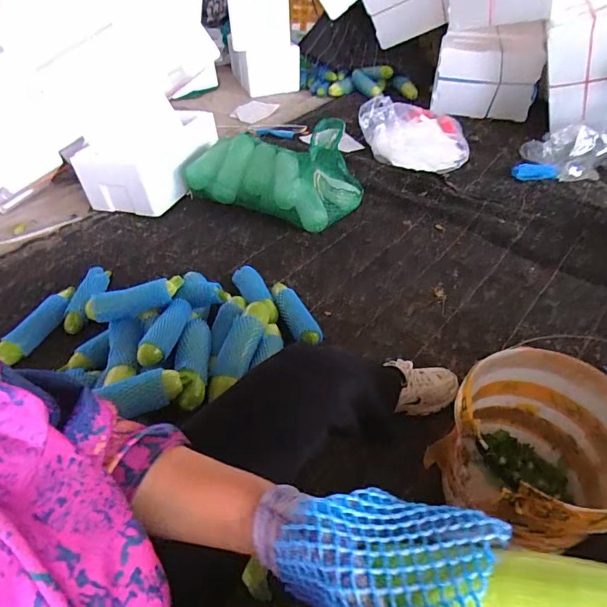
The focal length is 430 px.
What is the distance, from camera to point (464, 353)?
99.6cm

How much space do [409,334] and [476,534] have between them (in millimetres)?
757

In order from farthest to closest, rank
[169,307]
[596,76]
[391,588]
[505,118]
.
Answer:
1. [505,118]
2. [596,76]
3. [169,307]
4. [391,588]

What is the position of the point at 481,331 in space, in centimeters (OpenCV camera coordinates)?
(42.8, 6.5, 103.5)

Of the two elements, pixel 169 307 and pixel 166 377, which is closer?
pixel 166 377

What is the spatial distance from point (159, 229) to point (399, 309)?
2.513 feet

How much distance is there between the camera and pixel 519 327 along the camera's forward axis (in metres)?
1.052

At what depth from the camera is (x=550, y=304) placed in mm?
1106

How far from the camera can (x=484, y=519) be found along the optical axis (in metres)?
0.299

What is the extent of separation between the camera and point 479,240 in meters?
1.263

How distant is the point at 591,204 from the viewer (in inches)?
54.45

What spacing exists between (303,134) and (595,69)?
1.074 m

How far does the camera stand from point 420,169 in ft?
5.091

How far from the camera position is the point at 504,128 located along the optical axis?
5.723ft

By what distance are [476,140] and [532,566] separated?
67.98 inches

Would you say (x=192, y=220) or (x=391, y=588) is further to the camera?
(x=192, y=220)

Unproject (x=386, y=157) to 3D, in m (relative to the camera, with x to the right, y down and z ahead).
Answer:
(0.308, -0.544, 1.572)

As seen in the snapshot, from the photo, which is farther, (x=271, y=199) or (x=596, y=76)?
(x=596, y=76)

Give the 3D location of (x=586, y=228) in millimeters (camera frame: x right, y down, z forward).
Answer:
(861, -229, 1294)

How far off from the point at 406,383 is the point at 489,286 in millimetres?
483

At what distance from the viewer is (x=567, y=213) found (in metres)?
1.369

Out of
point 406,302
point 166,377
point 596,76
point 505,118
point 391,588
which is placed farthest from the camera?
point 505,118

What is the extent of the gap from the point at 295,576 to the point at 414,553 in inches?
3.08
